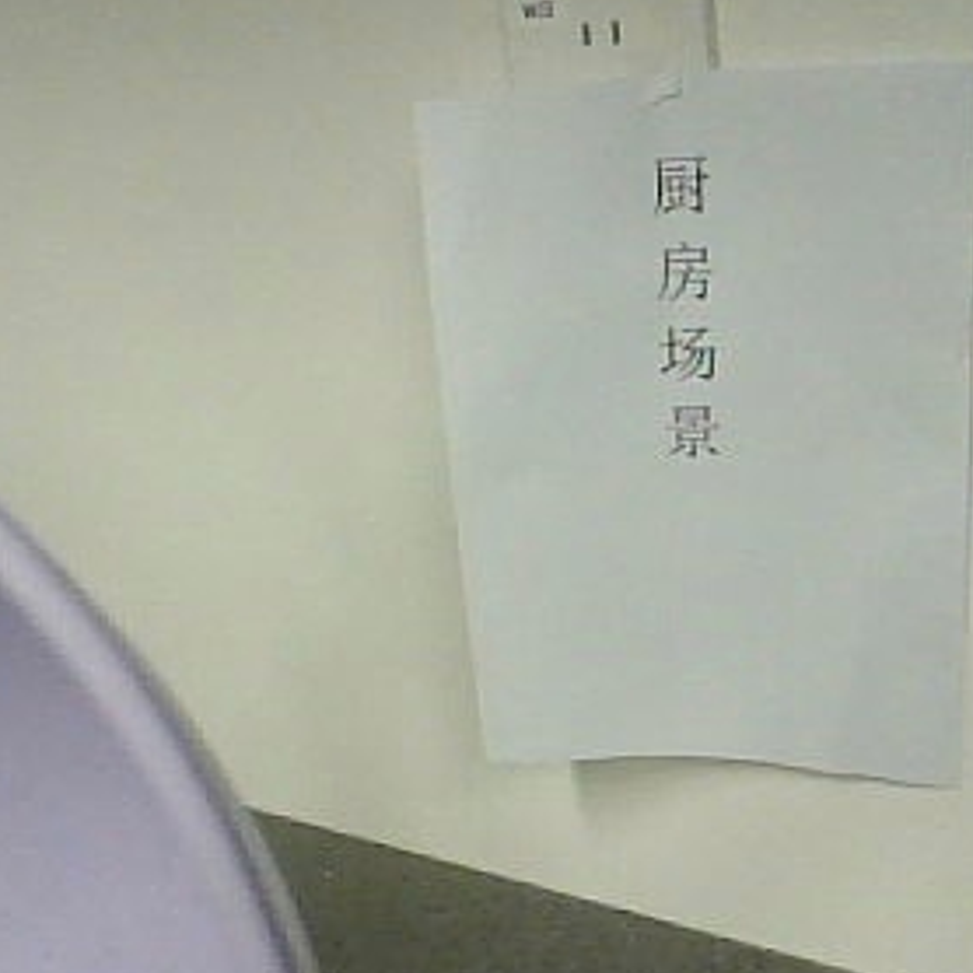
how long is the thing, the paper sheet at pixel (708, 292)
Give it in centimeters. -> 28.6 cm
